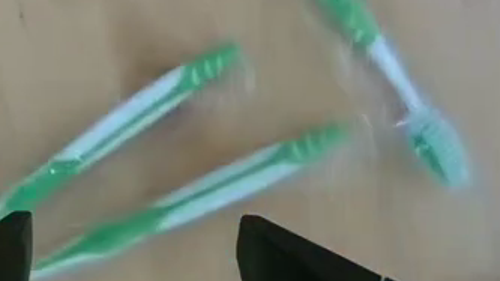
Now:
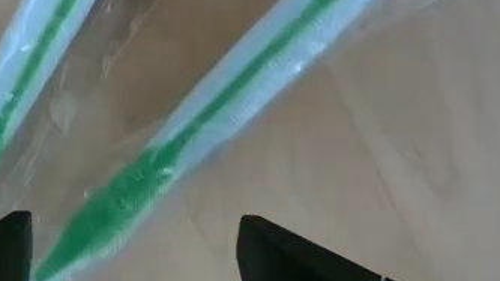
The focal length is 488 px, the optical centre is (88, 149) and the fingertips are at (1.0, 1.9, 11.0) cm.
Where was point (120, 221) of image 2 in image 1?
[117, 241]
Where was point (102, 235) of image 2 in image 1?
[99, 246]
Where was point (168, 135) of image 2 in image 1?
[168, 202]
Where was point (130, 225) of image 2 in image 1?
[124, 245]
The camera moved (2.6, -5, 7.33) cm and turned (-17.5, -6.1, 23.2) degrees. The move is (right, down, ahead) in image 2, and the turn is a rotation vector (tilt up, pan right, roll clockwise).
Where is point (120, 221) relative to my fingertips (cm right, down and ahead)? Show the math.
Match in image 1: (117, 241)
Lens distortion: small
Corrected for the turn = (117, 241) rotated by (17.5, 6.1, -23.2) degrees = (173, 65)
Parallax in y = 65 − 221 = -156 px
Pixels from centre = 65 − 149 = -84 px
Depth = (focal length × move down − pixels from centre × move ahead) ÷ parallax = (488 × (-5) − (-84) × 7.33) ÷ (-156) = (-2440 − (-615.72)) ÷ (-156) = -1824.28 ÷ (-156) = 11.7 cm
Right of the camera = (x − centre x) × depth ÷ focal length = (120 − 88) × 11.7 ÷ 488 = 0.8 cm
Down from the camera = (y − centre y) × depth ÷ focal length = (221 − 149) × 11.7 ÷ 488 = 1.7 cm
From the fingertips = (right, down, depth) − fingertips = (0.8, 1.7, 11.7) − (1.0, 1.9, 11.0) = (-0.2, -0.2, 0.7) cm
Is that point where the fingertips would close? maybe
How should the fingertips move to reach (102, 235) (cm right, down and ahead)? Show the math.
Match in image 1: (99, 246)
Lens distortion: small
Corrected for the turn = (99, 246) rotated by (17.5, 6.1, -23.2) degrees = (157, 77)
Parallax in y = 77 − 235 = -158 px
Pixels from centre = 77 − 149 = -72 px
Depth = (focal length × move down − pixels from centre × move ahead) ÷ parallax = (488 × (-5) − (-72) × 7.33) ÷ (-158) = (-2440 − (-527.76)) ÷ (-158) = -1912.24 ÷ (-158) = 12.1 cm
Right of the camera = (x − centre x) × depth ÷ focal length = (102 − 88) × 12.1 ÷ 488 = 0.3 cm
Down from the camera = (y − centre y) × depth ÷ focal length = (235 − 149) × 12.1 ÷ 488 = 2.1 cm
From the fingertips = (right, down, depth) − fingertips = (0.3, 2.1, 12.1) − (1.0, 1.9, 11.0) = (-0.7, 0.2, 1.1) cm
Is that point where the fingertips would close? maybe
